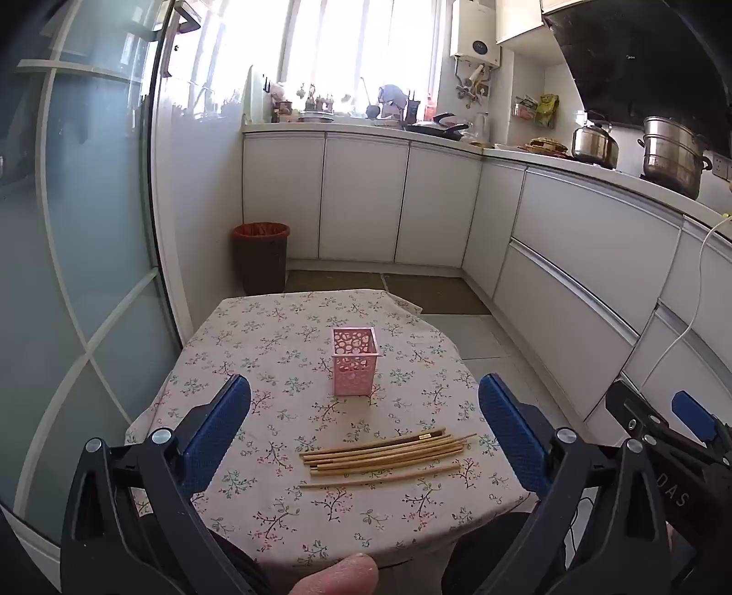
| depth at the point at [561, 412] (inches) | 29.7 |
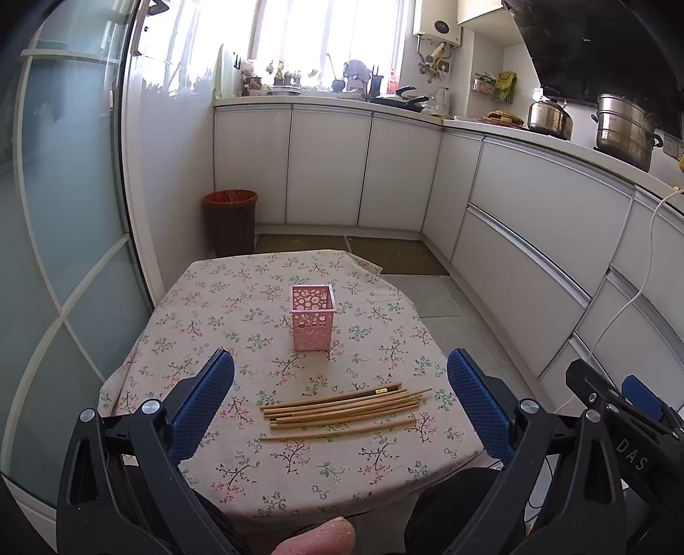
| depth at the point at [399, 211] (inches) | 57.4 |
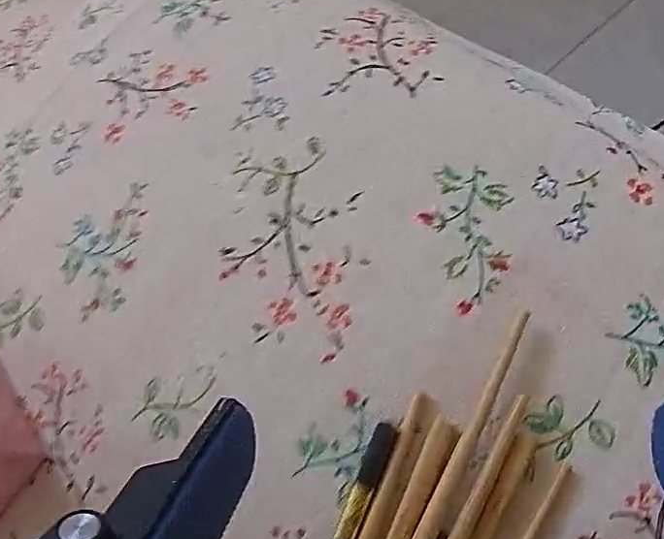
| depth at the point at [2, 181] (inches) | 10.3 |
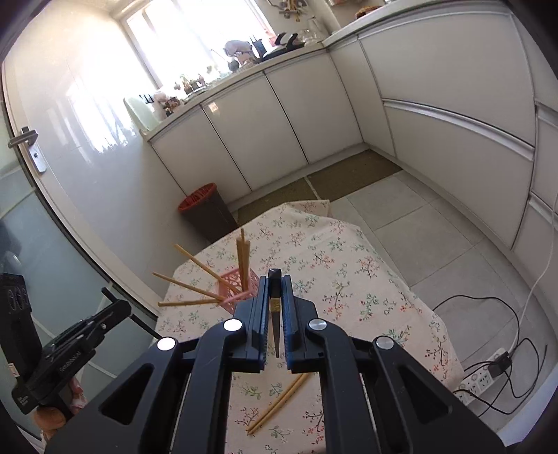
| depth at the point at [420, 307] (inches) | 11.8 |
